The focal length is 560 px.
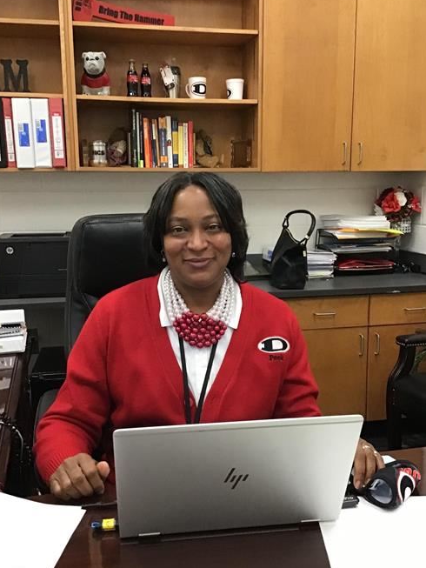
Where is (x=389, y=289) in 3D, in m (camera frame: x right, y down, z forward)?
(0.91, 0.03, 2.86)

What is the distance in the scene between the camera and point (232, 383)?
1.27 metres

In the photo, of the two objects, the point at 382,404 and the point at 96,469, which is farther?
the point at 382,404

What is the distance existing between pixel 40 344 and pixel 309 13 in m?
2.24

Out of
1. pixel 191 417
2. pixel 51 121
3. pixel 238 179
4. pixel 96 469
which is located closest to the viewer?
pixel 96 469

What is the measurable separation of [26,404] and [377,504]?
1.22 meters

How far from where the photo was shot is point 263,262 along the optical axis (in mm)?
3225

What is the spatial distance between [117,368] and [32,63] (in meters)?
2.21

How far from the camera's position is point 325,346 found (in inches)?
112

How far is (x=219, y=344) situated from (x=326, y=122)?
6.60 feet

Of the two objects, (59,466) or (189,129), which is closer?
(59,466)

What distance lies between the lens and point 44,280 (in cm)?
262

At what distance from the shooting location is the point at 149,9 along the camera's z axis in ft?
9.70

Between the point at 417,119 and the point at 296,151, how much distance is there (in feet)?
2.36

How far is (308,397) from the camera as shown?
136 centimetres

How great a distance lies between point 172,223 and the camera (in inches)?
52.8

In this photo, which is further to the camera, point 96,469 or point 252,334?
point 252,334

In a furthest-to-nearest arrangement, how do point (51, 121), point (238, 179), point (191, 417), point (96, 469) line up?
point (238, 179), point (51, 121), point (191, 417), point (96, 469)

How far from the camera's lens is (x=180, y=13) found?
300 cm

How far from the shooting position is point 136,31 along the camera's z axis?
2775 mm

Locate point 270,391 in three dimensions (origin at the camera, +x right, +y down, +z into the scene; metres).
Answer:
(0.14, 0.25, 1.31)

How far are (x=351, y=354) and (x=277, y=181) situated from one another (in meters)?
1.12

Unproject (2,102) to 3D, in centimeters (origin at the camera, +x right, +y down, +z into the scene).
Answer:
(-98, -85, 260)
